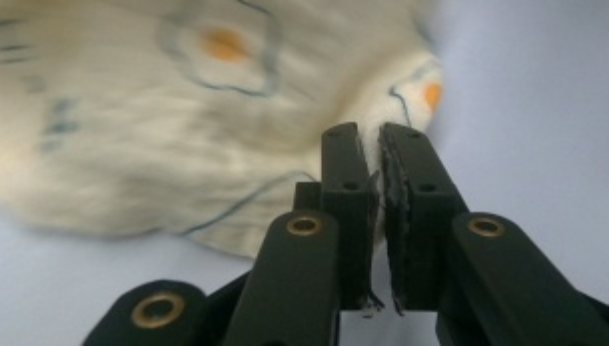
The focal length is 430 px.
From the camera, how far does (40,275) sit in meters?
0.129

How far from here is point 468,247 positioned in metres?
0.070

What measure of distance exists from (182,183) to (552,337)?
0.328ft

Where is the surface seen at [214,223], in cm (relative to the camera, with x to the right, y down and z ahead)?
(-2.6, 1.4, 12.8)

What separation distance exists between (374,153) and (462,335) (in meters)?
0.056

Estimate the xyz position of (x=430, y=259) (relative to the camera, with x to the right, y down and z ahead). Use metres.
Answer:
(0.025, 0.017, 0.083)

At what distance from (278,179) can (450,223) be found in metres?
0.065

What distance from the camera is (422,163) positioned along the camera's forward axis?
92 mm

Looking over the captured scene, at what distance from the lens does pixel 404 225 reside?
83 mm

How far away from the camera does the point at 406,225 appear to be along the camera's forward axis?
0.272 feet

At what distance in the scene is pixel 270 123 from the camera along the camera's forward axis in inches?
5.58

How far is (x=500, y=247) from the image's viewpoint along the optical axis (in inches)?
2.73

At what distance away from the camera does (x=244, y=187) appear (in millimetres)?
129

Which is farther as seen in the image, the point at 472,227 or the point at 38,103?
the point at 38,103

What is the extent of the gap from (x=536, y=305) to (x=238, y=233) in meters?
0.087

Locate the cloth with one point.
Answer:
(216, 83)

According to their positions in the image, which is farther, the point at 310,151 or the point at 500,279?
the point at 310,151
